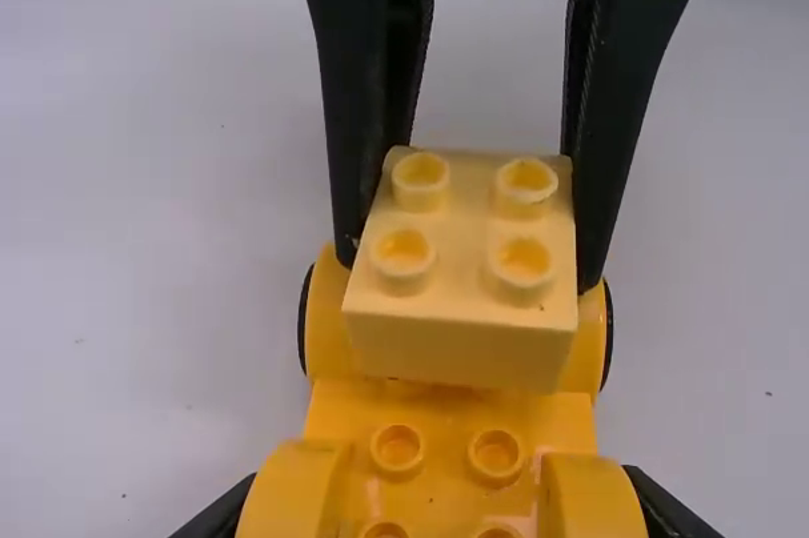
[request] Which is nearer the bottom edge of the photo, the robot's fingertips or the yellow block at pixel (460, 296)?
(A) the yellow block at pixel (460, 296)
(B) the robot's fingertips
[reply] B
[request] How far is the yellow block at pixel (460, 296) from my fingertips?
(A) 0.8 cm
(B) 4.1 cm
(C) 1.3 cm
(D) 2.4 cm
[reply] B
